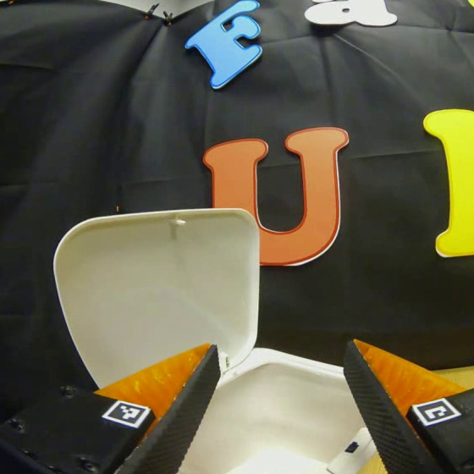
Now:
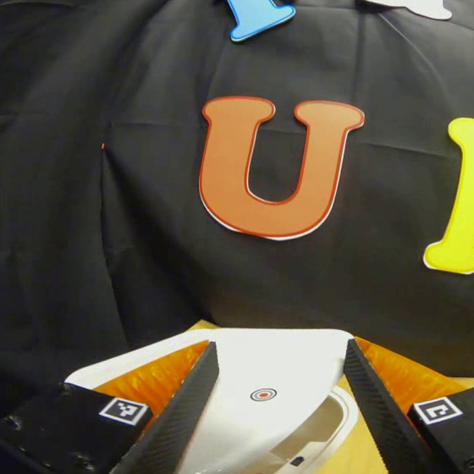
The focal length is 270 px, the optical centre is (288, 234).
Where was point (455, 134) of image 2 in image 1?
[432, 128]
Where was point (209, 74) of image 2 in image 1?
[200, 124]
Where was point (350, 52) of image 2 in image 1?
[320, 76]
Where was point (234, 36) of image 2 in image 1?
[214, 84]
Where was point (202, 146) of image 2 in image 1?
[210, 194]
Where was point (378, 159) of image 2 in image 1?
[370, 169]
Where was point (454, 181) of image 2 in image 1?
[444, 171]
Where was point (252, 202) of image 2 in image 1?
[267, 236]
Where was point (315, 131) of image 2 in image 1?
[307, 158]
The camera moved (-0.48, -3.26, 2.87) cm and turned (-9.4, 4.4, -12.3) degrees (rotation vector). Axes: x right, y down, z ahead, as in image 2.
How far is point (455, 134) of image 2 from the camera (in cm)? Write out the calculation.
In image 1: (432, 128)
Lens distortion: too large to triangulate
Depth by eye ~ 35.7 cm
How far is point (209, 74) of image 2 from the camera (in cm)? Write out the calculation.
In image 1: (200, 124)
Lens distortion: too large to triangulate
Depth by eye ~ 46.0 cm
